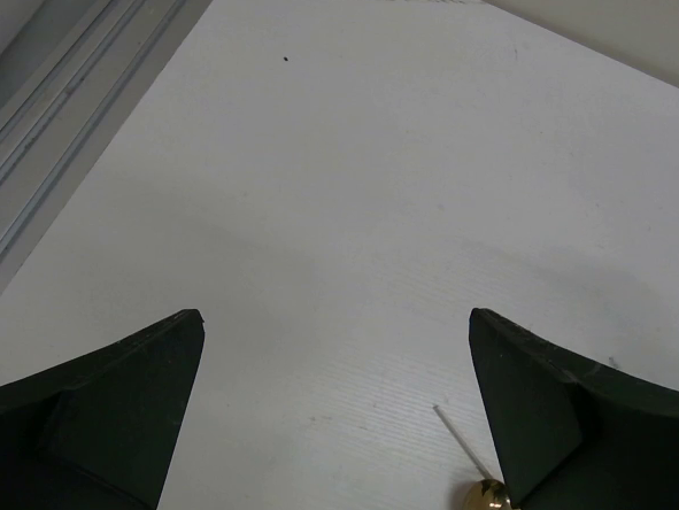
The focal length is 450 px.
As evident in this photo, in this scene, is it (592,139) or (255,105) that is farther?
(592,139)

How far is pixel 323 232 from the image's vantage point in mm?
330

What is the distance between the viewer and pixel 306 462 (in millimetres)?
259

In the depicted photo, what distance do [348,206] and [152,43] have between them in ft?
0.753

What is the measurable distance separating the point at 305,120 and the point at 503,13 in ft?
0.982

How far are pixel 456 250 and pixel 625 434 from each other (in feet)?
0.955

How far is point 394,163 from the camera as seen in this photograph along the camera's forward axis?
375mm

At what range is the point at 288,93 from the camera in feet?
1.255

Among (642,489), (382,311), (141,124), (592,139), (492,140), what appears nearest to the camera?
(642,489)

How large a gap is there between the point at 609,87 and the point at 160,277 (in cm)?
50.1

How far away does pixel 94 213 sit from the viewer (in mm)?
299

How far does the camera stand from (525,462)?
101 mm

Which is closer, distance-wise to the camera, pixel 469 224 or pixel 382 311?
pixel 382 311

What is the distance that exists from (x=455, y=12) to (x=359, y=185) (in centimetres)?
26.9

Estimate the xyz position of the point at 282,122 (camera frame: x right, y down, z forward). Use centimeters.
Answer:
(-4.6, -10.7, 36.7)

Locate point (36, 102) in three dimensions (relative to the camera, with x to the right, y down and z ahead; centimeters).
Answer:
(-23.5, -11.8, 35.4)

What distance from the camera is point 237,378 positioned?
0.272m

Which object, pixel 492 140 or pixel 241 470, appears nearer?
pixel 241 470

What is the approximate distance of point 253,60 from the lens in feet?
1.281

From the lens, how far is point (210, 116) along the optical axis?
0.354 meters

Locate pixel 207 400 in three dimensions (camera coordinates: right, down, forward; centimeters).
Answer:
(-7.8, 8.5, 26.3)

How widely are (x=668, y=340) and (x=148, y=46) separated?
50.2 cm

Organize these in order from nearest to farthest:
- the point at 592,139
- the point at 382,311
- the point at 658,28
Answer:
1. the point at 382,311
2. the point at 592,139
3. the point at 658,28
